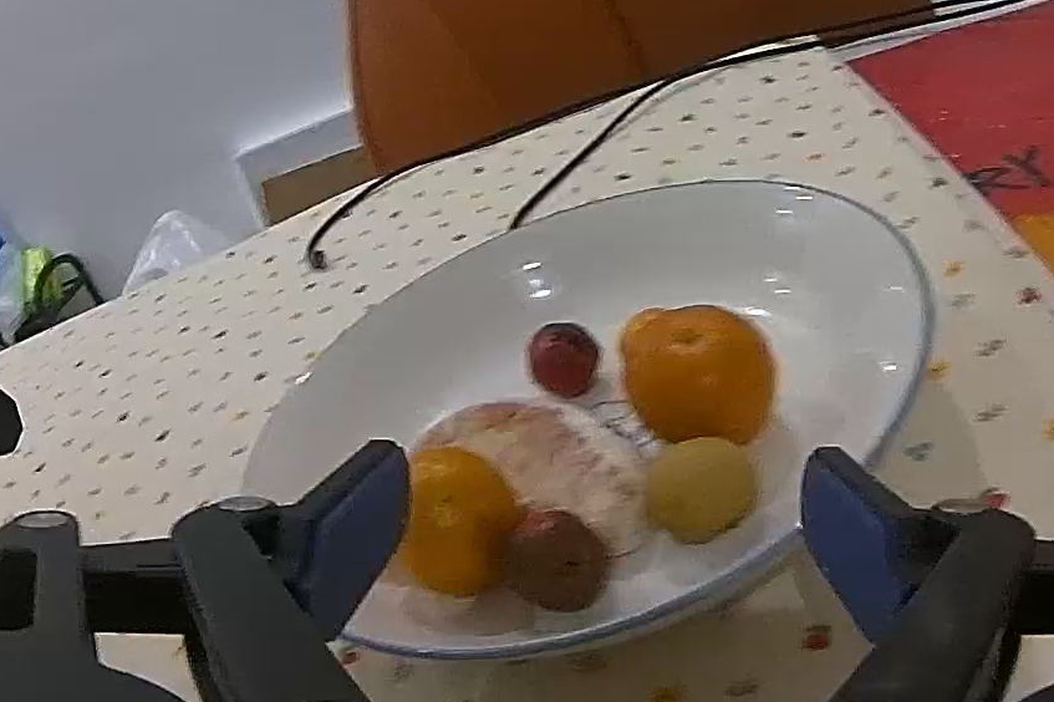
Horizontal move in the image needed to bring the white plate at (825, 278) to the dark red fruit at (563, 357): left.
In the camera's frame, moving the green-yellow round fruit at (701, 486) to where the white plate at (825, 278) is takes 4.4 cm to the right, 4.8 cm up and 5.9 cm forward.
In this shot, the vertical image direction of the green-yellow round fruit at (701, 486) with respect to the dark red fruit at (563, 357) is down.
